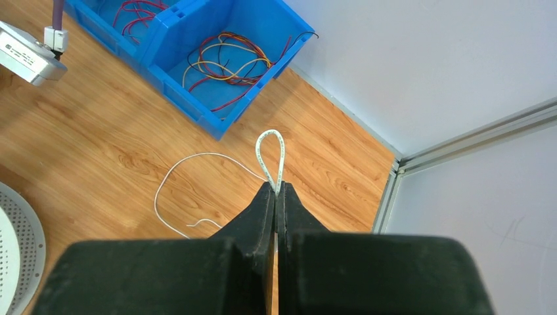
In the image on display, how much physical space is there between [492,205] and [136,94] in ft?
1.90

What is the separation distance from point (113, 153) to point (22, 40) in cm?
19.5

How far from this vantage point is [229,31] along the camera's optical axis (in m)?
0.54

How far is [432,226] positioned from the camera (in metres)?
0.51

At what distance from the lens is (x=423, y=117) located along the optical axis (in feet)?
1.86

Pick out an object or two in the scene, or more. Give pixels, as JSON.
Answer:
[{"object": "wire", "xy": [271, 154]}]

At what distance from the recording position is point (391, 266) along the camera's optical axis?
0.03 m

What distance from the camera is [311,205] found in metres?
0.50

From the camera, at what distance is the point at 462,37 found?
42.8 cm

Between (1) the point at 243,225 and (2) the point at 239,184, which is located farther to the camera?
(2) the point at 239,184

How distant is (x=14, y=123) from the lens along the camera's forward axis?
1.157 feet

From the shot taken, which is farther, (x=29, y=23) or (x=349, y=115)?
(x=349, y=115)

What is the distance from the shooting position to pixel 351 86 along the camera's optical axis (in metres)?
0.59

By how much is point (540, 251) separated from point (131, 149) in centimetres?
55.4

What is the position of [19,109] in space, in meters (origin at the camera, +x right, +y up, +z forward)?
(-0.330, 0.060, 0.360)

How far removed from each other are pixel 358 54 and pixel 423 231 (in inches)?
13.85

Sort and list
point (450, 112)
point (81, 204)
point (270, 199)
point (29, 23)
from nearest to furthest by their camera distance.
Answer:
point (270, 199) → point (81, 204) → point (29, 23) → point (450, 112)

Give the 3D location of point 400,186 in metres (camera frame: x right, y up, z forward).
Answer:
(0.286, -0.070, 0.644)
